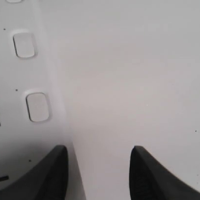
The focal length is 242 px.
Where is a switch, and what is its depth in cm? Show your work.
Position in the image: (37, 106)
Edges: (34, 92), (41, 121)
Size in the image = √((41 - 34)² + (121 - 92)²) = 30 px
True size ≈ 1.9 cm
Distance from the camera = focal length × true size / size in the image = 242 × 1.9 / 30 = 15.3 cm
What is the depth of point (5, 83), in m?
0.145
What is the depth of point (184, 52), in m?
0.218
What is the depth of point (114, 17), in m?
0.213
